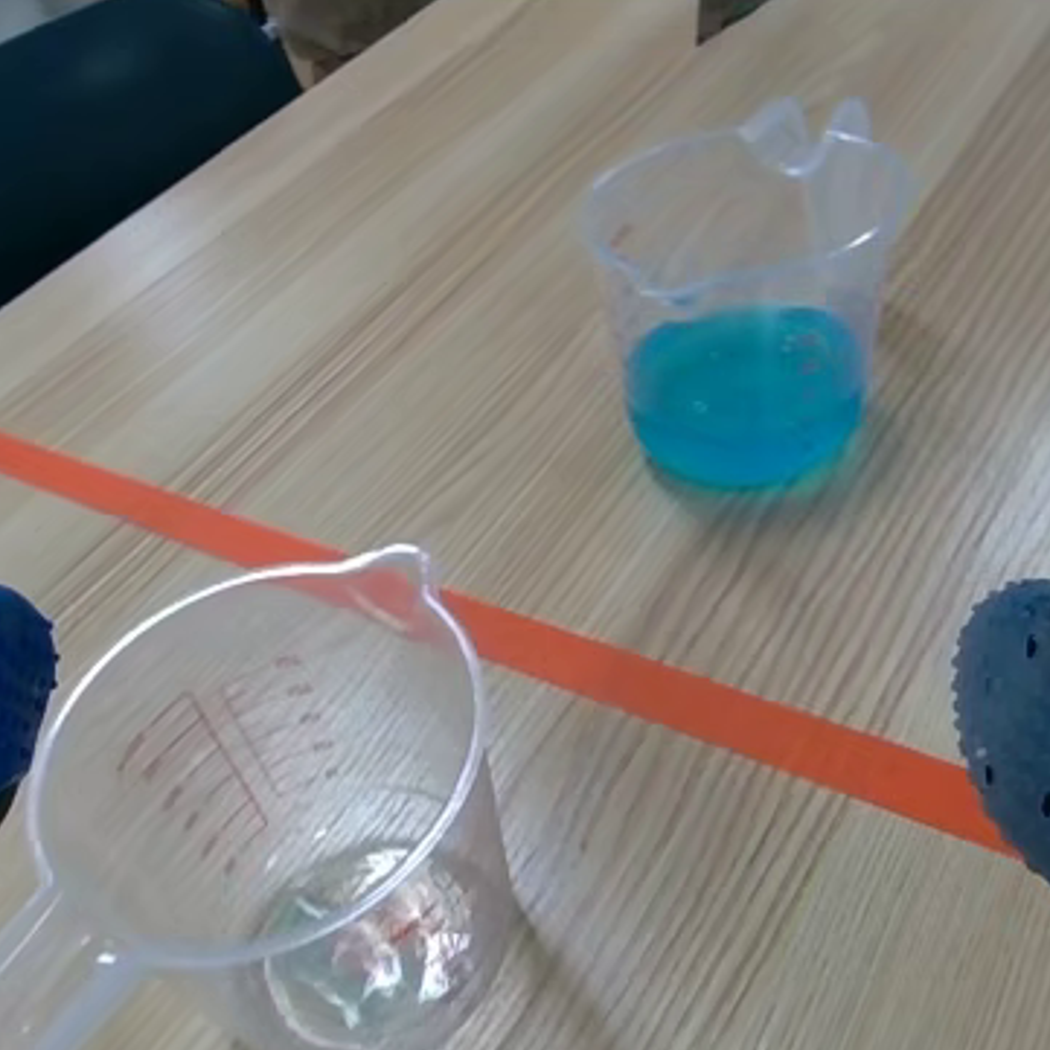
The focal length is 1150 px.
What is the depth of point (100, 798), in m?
0.245
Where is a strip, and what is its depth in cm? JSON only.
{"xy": [798, 743], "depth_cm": 29.6}
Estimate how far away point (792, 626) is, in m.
0.325
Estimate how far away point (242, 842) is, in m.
0.291
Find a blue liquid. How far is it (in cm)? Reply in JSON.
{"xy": [746, 394], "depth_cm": 33.3}
